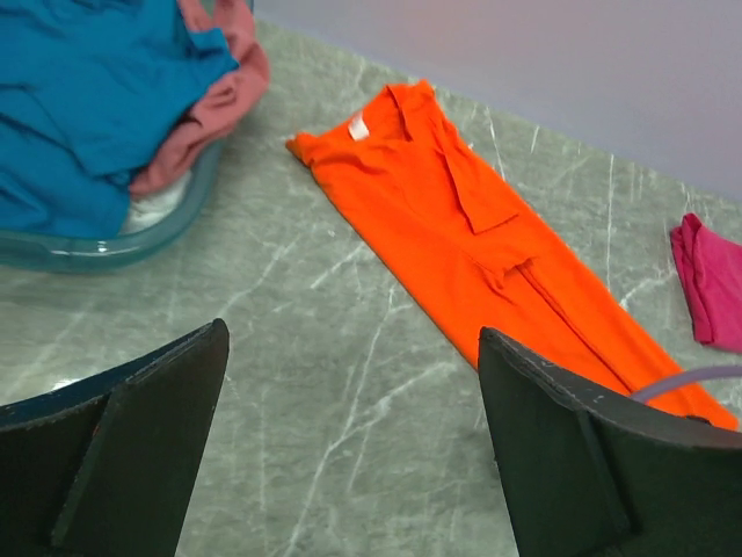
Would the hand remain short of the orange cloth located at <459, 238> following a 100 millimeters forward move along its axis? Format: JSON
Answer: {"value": true}
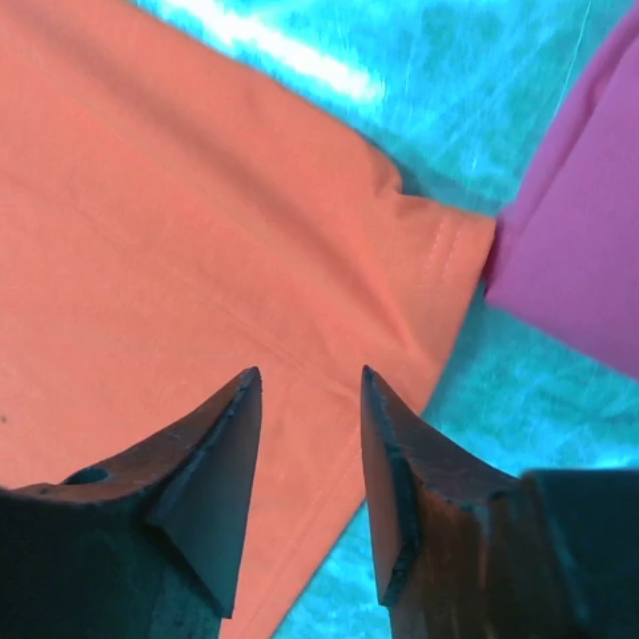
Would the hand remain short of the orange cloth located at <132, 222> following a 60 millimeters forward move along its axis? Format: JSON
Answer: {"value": true}
